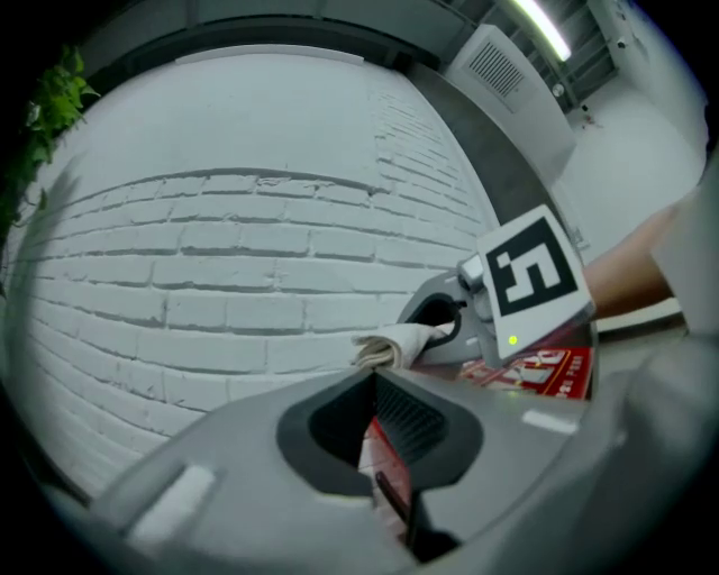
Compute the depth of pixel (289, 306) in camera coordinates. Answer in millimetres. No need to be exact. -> 249 millimetres or so.
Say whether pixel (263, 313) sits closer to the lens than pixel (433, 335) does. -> No
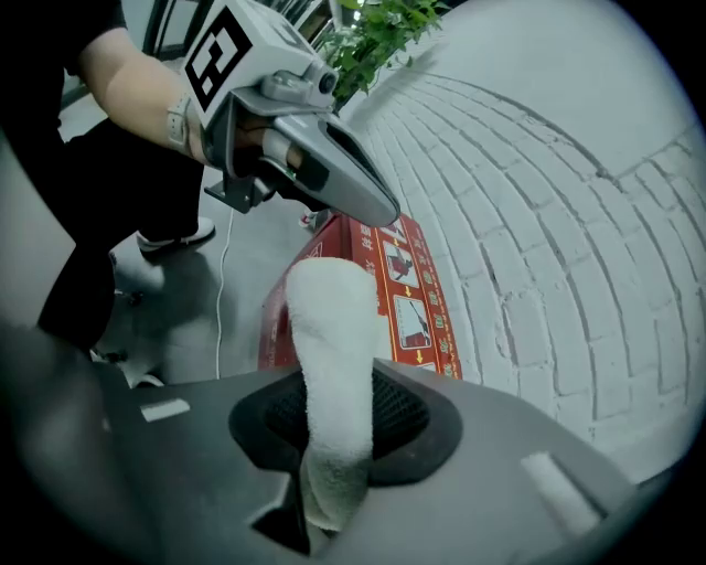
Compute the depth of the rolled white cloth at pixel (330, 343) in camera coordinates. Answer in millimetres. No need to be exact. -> 84 millimetres or so.
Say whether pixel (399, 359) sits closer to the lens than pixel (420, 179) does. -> Yes
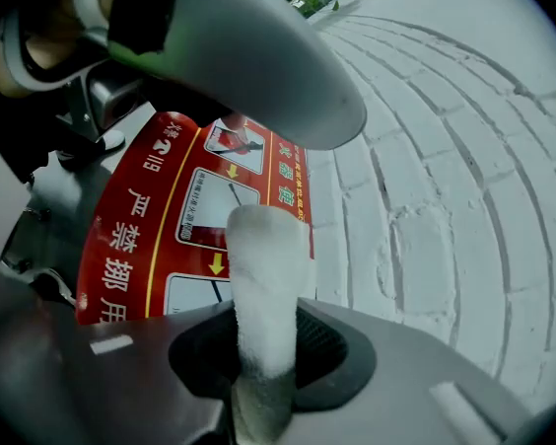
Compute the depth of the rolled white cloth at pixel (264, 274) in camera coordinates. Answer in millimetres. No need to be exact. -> 83 millimetres or so.
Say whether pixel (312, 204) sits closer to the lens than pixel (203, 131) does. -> No
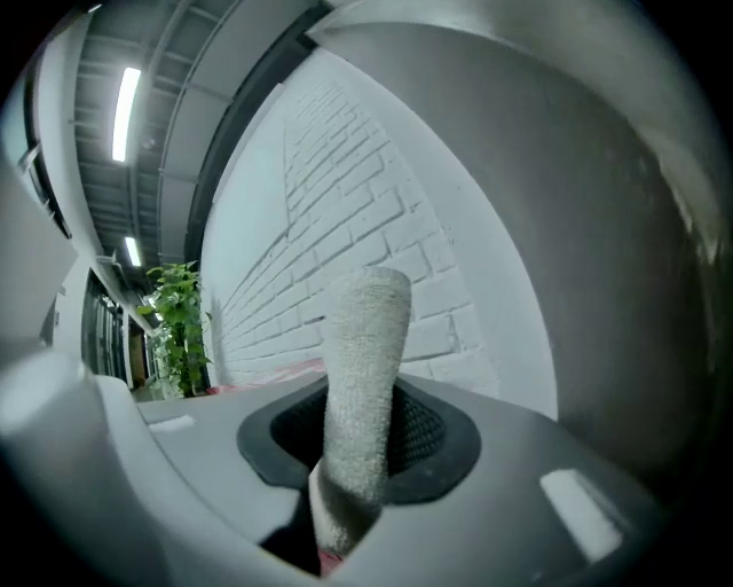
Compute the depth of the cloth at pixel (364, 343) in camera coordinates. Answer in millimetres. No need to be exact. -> 82 millimetres or so.
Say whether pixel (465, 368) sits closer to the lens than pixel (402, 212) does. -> Yes
